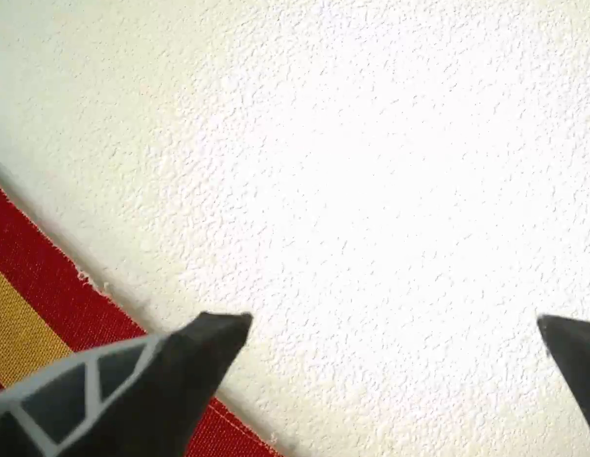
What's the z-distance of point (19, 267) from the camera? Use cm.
30.4 cm.
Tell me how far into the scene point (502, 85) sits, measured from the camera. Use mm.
286 mm.
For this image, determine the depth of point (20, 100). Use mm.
326 mm.
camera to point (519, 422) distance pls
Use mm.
268 mm.
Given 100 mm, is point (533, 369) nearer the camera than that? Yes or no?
No.
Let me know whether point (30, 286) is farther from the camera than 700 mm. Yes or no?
No.
